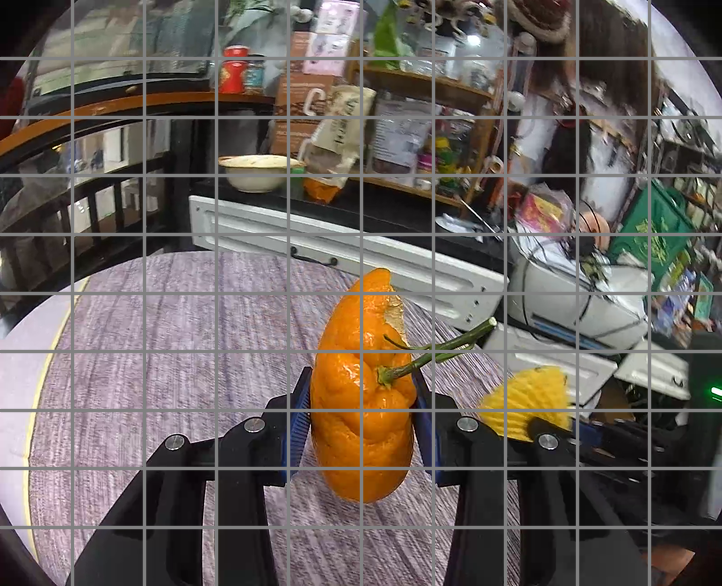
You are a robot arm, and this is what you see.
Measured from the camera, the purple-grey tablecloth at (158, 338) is 0.24 m away.
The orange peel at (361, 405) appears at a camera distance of 0.09 m.
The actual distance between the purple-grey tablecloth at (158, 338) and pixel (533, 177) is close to 0.97 m.
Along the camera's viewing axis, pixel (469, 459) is 0.06 m out.
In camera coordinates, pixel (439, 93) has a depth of 0.52 m.
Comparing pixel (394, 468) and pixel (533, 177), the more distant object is pixel (533, 177).
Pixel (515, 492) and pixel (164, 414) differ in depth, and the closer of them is pixel (515, 492).
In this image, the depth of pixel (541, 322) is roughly 0.51 m.
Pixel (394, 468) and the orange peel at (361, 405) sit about 0.03 m from each other.
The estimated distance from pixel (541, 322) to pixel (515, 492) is 0.47 m.
